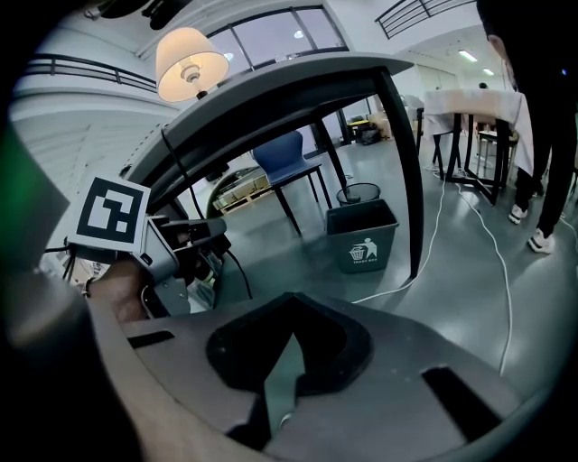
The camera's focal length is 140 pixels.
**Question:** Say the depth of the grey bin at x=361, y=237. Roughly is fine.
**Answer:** 46 centimeters.

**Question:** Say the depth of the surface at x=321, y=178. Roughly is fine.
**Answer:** 92 centimeters.

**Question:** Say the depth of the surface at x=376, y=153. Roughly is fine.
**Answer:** 194 centimeters.

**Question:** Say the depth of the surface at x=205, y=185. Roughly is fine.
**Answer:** 271 centimeters.

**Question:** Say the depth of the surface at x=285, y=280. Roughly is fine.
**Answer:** 77 centimeters.

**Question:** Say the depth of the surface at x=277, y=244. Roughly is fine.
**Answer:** 107 centimeters.

